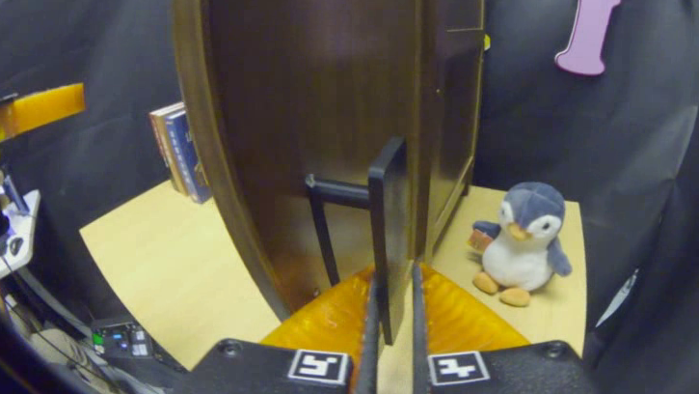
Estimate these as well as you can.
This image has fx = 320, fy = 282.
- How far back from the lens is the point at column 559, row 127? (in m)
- 0.685 meters
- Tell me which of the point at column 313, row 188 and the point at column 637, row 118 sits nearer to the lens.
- the point at column 313, row 188
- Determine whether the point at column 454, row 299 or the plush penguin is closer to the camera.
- the point at column 454, row 299
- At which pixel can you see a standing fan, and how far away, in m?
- no standing fan visible
